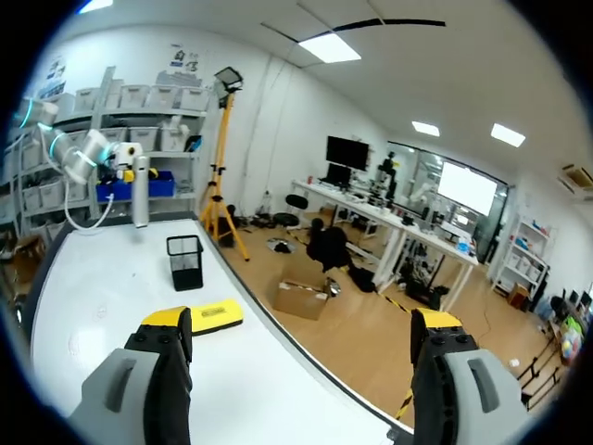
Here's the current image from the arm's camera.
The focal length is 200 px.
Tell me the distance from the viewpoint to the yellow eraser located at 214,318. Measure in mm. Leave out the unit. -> 293
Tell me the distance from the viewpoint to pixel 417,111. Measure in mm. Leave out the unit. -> 2881
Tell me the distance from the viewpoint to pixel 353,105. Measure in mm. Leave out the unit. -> 3655
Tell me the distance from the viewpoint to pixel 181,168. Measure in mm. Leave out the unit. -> 1952
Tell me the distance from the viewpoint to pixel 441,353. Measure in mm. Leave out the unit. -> 46
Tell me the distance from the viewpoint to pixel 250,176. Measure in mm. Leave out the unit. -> 2783
